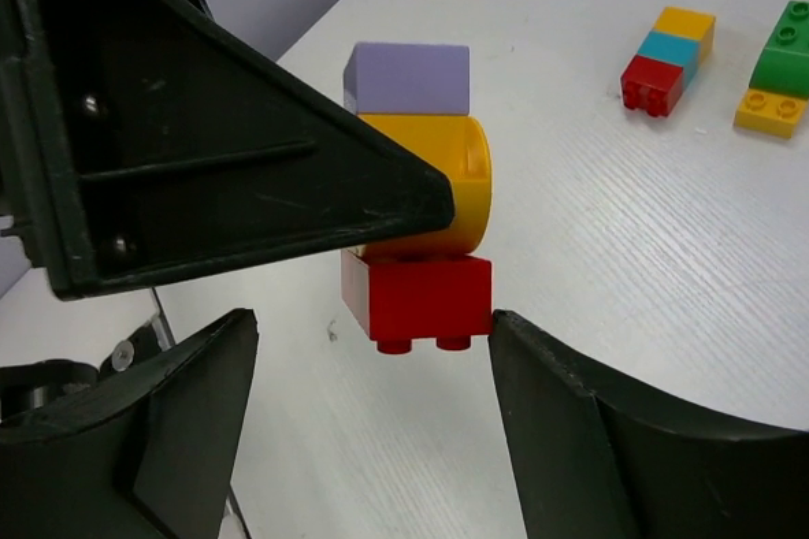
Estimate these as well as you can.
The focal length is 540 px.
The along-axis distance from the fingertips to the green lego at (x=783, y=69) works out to 8 inches.
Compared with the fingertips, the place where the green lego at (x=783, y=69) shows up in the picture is higher.
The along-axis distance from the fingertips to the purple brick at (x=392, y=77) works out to 2 inches.
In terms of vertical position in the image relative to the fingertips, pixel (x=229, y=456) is further down.
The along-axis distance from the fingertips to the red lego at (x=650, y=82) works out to 9 inches.
